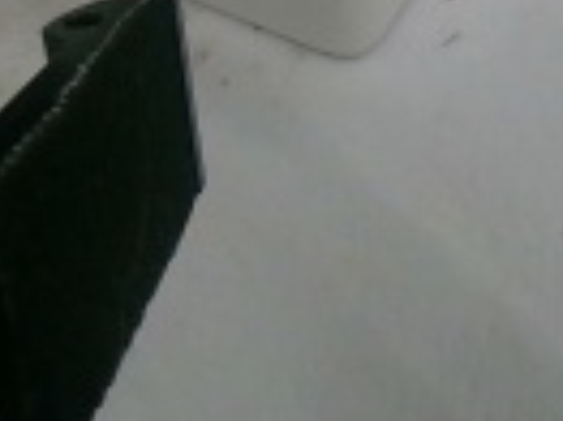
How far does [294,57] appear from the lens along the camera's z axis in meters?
0.21

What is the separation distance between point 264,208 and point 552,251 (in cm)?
5.9

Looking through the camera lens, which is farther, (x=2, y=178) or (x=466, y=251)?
(x=466, y=251)

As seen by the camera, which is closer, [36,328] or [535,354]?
[36,328]

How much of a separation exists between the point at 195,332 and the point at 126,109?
9.4 centimetres

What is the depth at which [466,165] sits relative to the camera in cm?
19.1

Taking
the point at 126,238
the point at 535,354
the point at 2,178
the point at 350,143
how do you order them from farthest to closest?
1. the point at 350,143
2. the point at 535,354
3. the point at 126,238
4. the point at 2,178

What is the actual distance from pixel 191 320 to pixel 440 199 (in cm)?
5.3

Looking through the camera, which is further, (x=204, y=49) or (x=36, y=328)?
(x=204, y=49)

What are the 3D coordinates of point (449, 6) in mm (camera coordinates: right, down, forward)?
(38, -47, 210)

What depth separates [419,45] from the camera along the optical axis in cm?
20.6

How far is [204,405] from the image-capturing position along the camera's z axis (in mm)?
180

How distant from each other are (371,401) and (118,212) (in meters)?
0.09

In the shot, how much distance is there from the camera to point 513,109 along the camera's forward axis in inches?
7.67

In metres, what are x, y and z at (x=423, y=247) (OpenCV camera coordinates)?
(0.028, 0.007, 0.185)

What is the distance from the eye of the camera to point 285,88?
0.21m

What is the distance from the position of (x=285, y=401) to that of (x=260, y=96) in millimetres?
66

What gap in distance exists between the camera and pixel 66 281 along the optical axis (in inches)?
3.45

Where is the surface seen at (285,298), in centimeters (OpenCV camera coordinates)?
(0.2, 1.7, 18.6)

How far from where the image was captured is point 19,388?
0.271ft

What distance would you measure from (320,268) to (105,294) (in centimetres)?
9.6

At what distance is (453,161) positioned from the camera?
192 millimetres

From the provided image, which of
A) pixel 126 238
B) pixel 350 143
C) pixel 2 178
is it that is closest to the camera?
pixel 2 178
